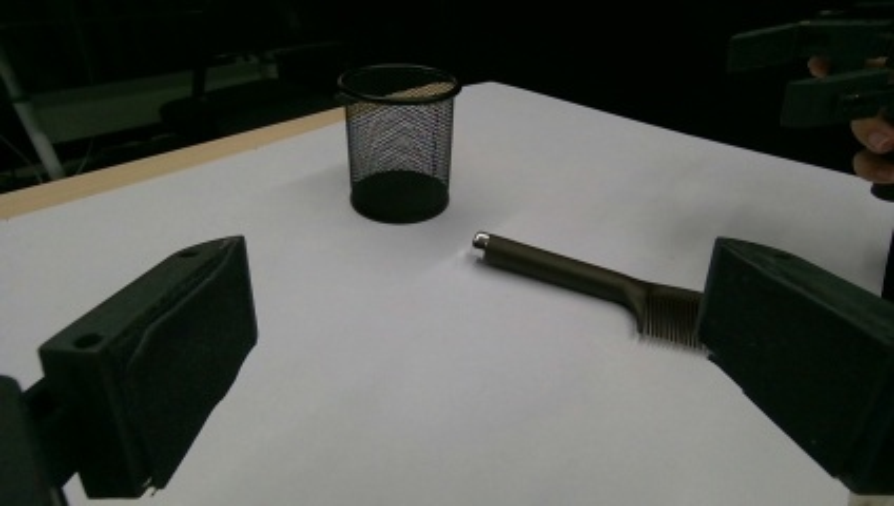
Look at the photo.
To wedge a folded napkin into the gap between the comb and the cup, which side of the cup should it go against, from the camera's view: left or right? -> Right.
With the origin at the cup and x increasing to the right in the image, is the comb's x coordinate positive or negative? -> Positive.
